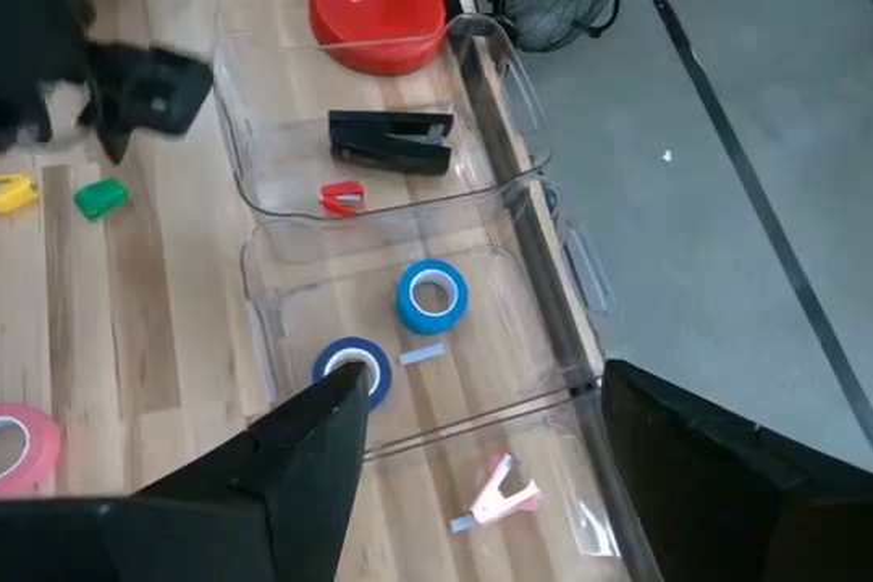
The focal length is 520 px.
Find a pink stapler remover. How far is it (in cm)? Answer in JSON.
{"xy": [492, 506], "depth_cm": 41.7}
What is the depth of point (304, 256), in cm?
47.1
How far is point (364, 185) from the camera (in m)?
0.508
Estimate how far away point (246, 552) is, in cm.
5.4
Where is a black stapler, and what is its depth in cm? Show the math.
Position in the image: (388, 139)
Opposite edges: (331, 139), (447, 144)
Span in pixels = sqrt((447 - 331)^2 + (144 - 139)^2) = 116 px
Actual span: about 11.1 cm
Depth = focal length * actual span / span in pixels = 520 * 11.1 / 116 = 49.8 cm
